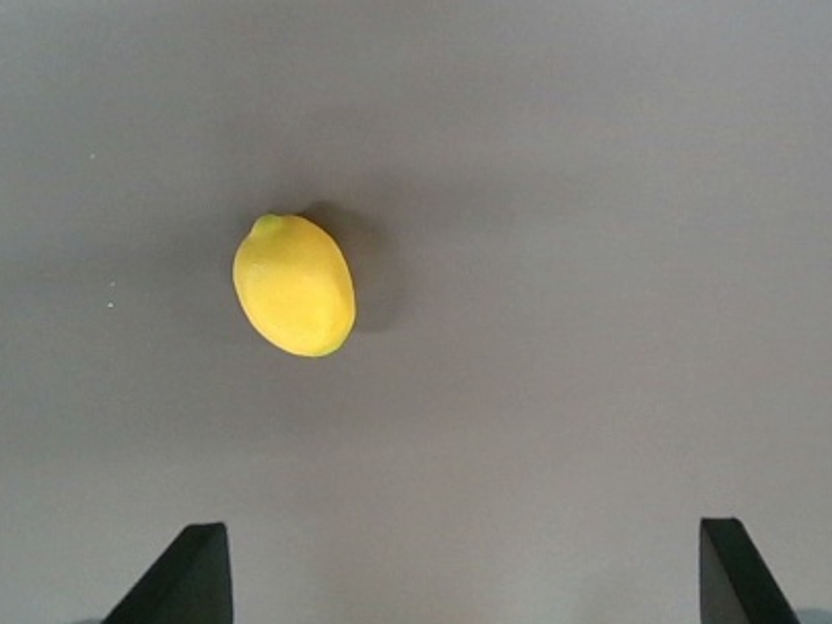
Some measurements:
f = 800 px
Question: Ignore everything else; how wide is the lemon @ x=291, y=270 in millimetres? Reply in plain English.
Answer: Approximately 64 millimeters.

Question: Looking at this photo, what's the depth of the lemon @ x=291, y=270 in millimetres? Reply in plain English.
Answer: It's roughly 448 millimeters from the lens.

